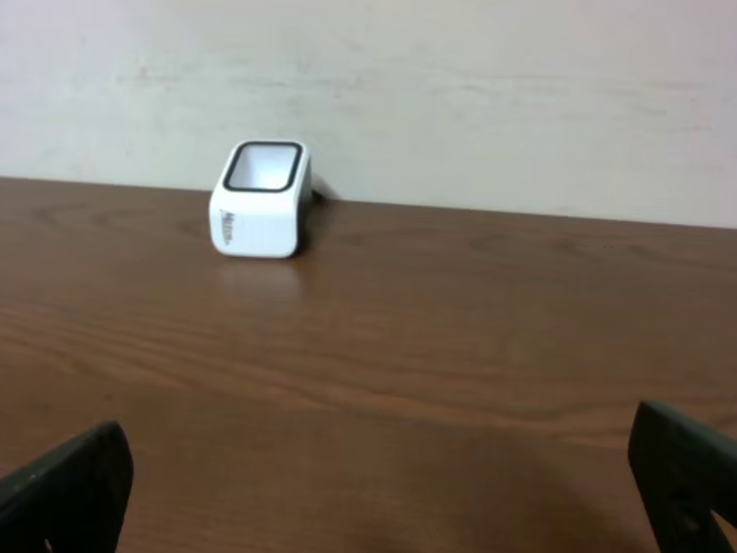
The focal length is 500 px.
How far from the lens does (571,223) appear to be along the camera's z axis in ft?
1.853

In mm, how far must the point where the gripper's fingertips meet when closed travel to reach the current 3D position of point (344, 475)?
205

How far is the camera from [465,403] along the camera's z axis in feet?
1.083

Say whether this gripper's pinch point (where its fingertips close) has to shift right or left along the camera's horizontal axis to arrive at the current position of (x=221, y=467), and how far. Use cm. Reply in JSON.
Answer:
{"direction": "left", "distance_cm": 8.5}

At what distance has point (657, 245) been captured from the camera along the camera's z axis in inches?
20.44

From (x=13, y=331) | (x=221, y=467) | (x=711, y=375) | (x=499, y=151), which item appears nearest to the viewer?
(x=221, y=467)

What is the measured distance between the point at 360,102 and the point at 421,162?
97 millimetres

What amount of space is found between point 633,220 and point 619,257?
9.9cm

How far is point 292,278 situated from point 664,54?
16.59 inches

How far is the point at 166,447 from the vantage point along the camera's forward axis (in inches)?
11.87

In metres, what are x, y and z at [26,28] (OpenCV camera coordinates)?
(-0.410, -0.298, 0.589)

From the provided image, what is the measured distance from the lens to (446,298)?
437mm

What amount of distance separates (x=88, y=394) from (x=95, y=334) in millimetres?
71

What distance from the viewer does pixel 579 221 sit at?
56.9 cm

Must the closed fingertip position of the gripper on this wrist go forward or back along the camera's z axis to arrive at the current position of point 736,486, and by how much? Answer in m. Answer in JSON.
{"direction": "back", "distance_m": 0.027}

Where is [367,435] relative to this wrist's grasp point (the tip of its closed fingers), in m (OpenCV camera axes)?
(0.000, 0.064, 0.213)

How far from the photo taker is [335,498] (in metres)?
0.271

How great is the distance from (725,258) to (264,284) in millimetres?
453

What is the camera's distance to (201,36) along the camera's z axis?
1.824 feet

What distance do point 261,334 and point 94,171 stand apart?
0.439 metres

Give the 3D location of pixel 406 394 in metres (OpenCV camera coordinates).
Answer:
(0.026, 0.080, 0.339)

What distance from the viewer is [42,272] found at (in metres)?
0.480

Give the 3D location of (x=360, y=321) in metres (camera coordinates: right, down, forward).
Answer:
(-0.007, 0.037, 0.409)

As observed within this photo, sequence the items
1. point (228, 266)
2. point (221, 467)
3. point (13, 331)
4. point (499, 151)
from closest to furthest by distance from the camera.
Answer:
point (221, 467), point (13, 331), point (228, 266), point (499, 151)

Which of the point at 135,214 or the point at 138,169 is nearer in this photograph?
the point at 135,214

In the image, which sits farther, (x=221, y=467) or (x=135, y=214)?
(x=135, y=214)

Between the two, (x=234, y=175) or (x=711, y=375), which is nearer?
(x=711, y=375)
